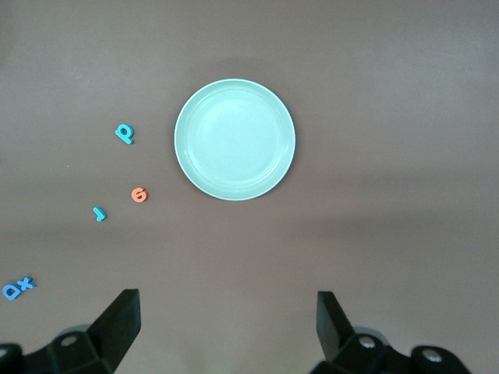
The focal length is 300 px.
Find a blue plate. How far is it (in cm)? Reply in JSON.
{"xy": [235, 130], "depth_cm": 51.0}
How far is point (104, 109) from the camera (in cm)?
50.8
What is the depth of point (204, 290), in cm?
58.7
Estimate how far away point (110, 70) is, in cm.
49.3
